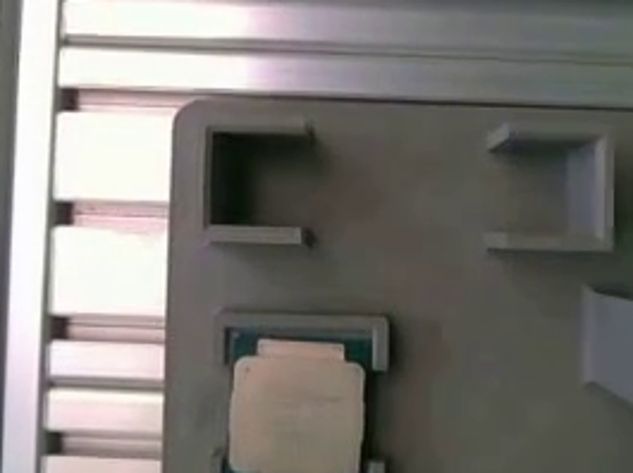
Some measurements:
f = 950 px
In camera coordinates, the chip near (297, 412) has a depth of 310 millimeters.
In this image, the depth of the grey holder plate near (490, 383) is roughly 323 millimeters.
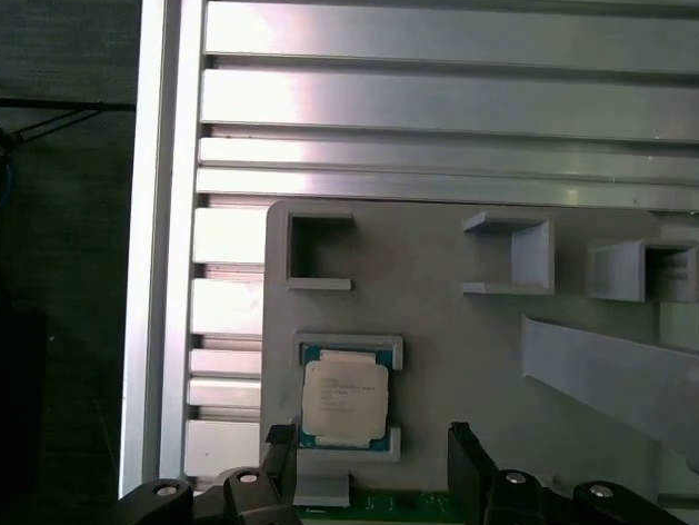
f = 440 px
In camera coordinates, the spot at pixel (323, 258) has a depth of 242 millimeters.
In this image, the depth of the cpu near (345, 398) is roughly 224 millimeters.
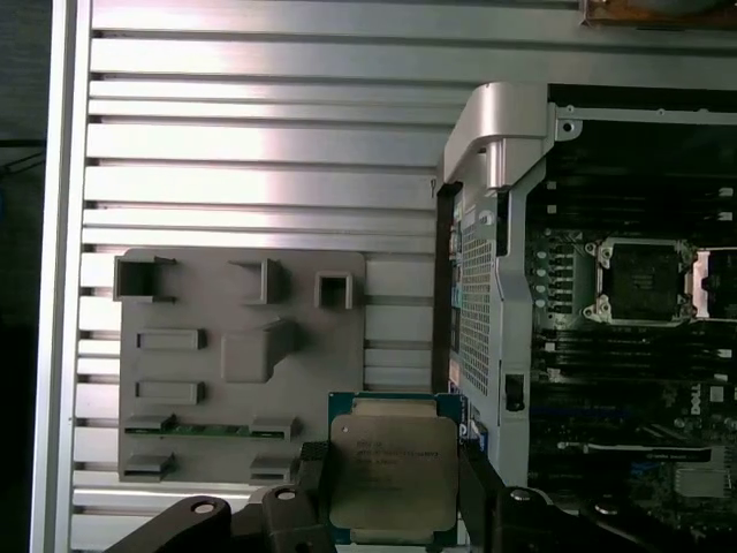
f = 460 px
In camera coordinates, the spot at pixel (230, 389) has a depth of 408 millimeters.
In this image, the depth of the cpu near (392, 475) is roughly 151 millimeters.
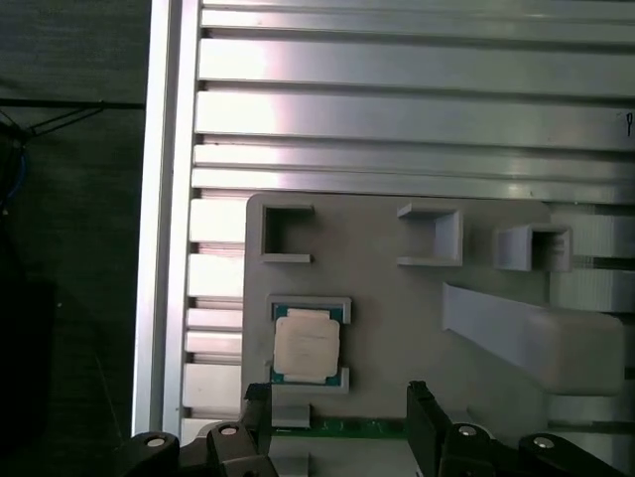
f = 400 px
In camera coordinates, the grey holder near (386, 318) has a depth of 279 millimeters.
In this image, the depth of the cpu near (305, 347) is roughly 263 millimeters.
